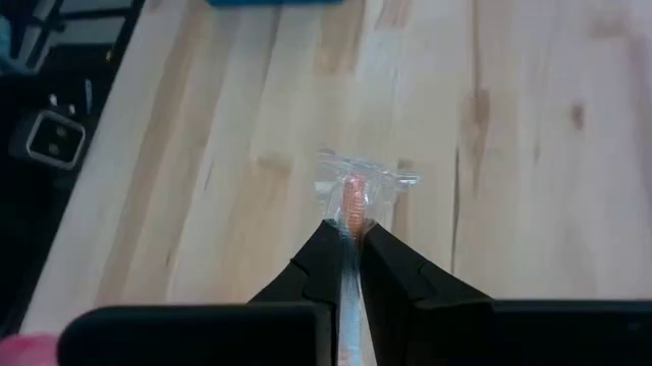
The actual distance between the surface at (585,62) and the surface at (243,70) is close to 29.3 centimetres.
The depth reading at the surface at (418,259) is 7.6 centimetres.
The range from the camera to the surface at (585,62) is 25.2 centimetres.
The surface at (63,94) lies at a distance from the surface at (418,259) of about 45.4 centimetres.
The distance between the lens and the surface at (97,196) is 32.5 centimetres.
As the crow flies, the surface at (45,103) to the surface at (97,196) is 10.3 centimetres.
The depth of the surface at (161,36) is 37.5 centimetres.
